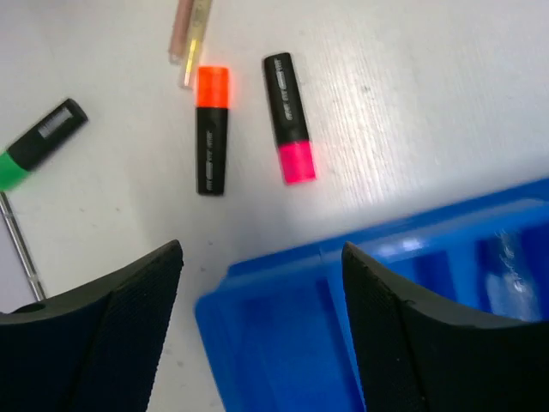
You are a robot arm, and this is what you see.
Camera-to-surface at column 166, row 366 range? [centimeters] Just the number.

32.3

Find the depth of the surface at column 350, row 161. [centimeters] Just the number.

28.1

Guess how far the surface at column 164, row 182 is from the lens. [centimeters] Just the number.

29.8

How far is the surface at column 306, row 348 from me, looking through this camera? [centimeters] Just the number.

30.4

Could you work out the distance between the surface at column 234, row 261 and the surface at column 166, row 366? [centimeters] Just the number.

12.7

Compute the norm of the vector from the surface at column 164, row 182 to the surface at column 152, row 230. [centimeters] Just the number.

4.6

what depth is the surface at column 152, row 230 at
[centimeters] Just the number.

30.5

